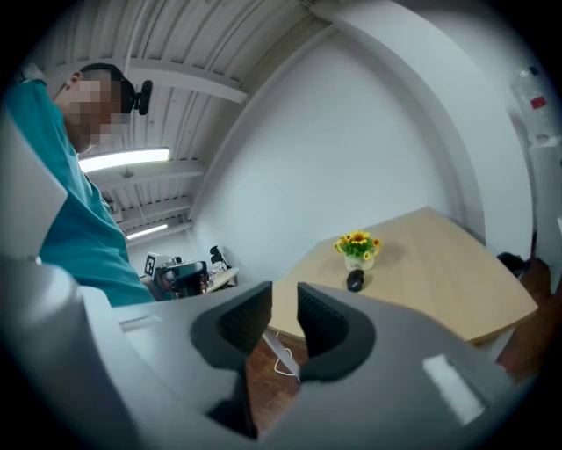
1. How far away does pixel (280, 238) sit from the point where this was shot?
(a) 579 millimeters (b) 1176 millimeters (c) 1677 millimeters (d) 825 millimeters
(c) 1677 millimeters
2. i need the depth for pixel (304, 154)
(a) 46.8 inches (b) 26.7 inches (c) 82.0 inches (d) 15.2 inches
(a) 46.8 inches
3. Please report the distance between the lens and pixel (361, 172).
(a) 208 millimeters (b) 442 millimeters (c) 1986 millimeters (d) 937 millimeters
(d) 937 millimeters
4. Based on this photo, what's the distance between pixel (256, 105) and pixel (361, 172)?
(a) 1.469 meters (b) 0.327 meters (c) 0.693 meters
(a) 1.469 meters
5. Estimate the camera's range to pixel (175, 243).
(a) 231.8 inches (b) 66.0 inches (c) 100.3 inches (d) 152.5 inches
(d) 152.5 inches
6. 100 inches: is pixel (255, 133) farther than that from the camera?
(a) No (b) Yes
(a) No
